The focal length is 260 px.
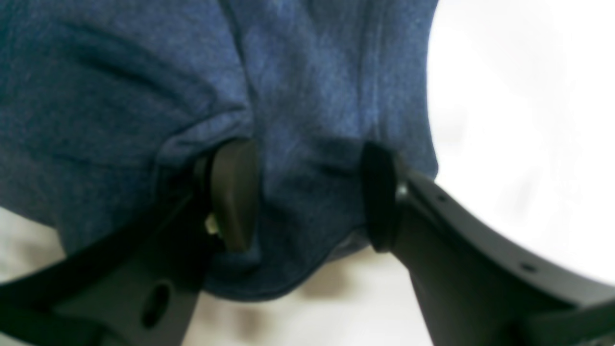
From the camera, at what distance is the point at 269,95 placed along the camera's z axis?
0.324 ft

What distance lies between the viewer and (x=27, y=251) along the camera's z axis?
0.408 feet

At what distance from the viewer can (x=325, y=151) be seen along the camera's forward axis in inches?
4.02

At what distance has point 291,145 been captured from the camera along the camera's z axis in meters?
0.102

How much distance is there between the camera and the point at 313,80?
0.096 meters

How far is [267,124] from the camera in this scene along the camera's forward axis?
0.101 metres

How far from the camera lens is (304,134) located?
10.1 centimetres

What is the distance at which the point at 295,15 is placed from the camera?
0.094 m

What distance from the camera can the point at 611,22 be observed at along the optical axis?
0.123 meters
